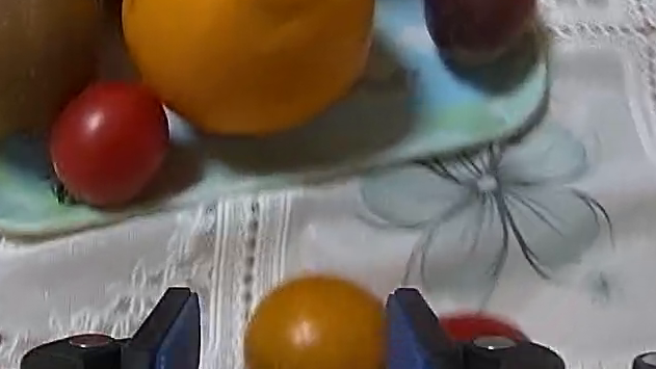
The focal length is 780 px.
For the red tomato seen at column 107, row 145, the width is 35 mm.
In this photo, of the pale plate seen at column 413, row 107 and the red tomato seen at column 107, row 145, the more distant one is the pale plate.
